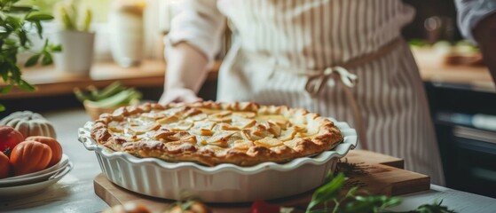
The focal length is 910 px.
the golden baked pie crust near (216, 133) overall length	28.9 cm
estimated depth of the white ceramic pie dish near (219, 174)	94.2 cm
